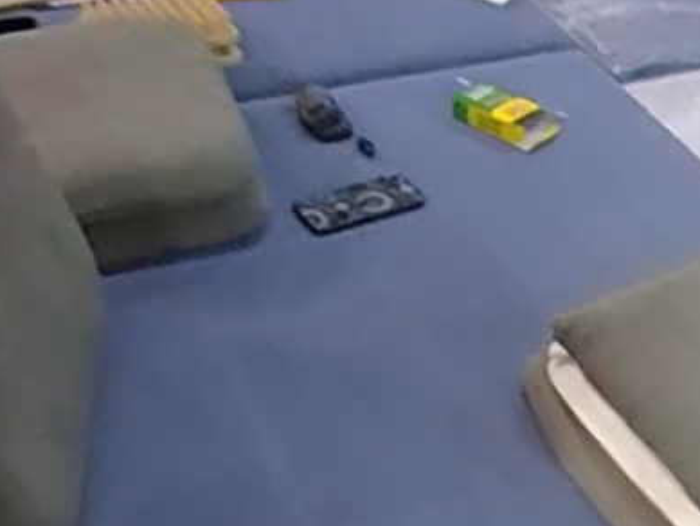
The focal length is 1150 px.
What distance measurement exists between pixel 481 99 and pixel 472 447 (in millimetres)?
745

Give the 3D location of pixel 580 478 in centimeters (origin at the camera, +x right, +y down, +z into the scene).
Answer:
(23.3, 21.7, 114.0)

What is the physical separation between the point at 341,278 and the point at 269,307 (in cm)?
12.6

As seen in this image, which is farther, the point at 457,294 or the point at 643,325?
the point at 457,294

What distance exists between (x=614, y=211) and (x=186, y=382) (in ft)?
2.28

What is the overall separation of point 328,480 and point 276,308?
297 mm

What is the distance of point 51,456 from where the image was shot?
1065 millimetres

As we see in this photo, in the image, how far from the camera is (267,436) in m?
1.19

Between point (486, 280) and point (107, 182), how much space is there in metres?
0.48

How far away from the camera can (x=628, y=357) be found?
1.13 meters

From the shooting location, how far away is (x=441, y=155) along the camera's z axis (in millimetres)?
1732

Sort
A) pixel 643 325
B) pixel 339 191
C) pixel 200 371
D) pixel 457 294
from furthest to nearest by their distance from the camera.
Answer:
pixel 339 191 > pixel 457 294 > pixel 200 371 > pixel 643 325

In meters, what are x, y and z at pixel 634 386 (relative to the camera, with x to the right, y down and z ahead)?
(0.279, 0.120, 1.105)

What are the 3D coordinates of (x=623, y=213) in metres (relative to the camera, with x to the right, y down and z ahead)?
(0.392, -0.073, 1.638)

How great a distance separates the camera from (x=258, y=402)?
1226mm

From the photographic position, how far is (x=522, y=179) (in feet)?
5.54

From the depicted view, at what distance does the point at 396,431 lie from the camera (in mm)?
1190

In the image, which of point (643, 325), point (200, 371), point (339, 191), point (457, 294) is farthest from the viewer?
point (339, 191)

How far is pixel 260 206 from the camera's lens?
1.51m

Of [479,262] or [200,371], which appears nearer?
[200,371]

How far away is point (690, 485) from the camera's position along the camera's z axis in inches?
39.37

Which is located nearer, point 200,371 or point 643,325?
point 643,325

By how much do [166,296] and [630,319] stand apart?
564 millimetres
